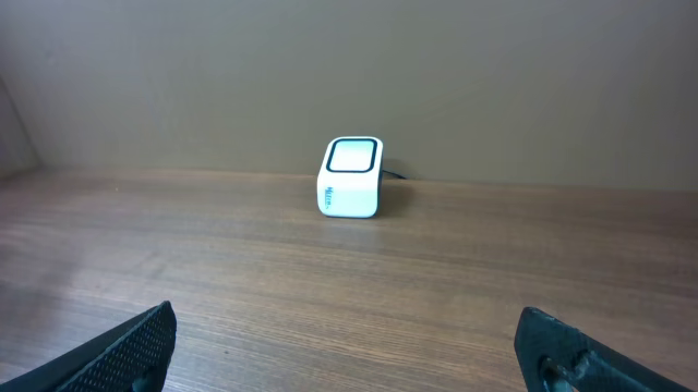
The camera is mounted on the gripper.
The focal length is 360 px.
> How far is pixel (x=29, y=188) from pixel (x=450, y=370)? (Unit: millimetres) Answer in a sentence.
The distance from pixel (x=29, y=188) to pixel (x=450, y=370) is 885 mm.
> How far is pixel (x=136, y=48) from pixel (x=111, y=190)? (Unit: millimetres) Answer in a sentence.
The distance from pixel (x=136, y=48) to pixel (x=111, y=190) is 280 mm.
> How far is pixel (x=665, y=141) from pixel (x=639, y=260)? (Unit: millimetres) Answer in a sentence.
The distance from pixel (x=665, y=141) to pixel (x=639, y=260) is 230 mm.
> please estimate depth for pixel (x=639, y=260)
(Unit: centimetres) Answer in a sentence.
In this image, the depth of pixel (x=639, y=260) is roughly 39.4 cm.
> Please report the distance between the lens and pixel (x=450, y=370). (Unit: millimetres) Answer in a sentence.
The camera sees pixel (x=450, y=370) at a depth of 285 mm.
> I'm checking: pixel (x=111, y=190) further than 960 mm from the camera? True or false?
False.
